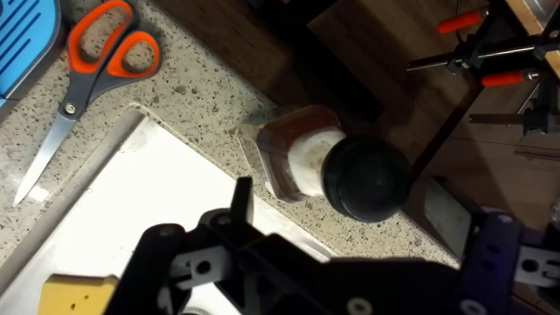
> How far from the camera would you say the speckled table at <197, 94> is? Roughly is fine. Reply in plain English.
The distance between the lens and the speckled table at <197, 94> is 32 centimeters.
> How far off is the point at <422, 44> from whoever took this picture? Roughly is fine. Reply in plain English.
The depth of the point at <422, 44> is 133 centimeters.
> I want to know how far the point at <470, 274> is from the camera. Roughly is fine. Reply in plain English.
Seen from the camera, the point at <470, 274> lies at a depth of 8 centimeters.
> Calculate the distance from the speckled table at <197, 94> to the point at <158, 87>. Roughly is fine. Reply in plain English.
Measured point to point, the speckled table at <197, 94> and the point at <158, 87> are 4 centimeters apart.
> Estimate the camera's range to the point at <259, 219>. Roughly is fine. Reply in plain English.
The range from the camera to the point at <259, 219> is 51 centimeters.
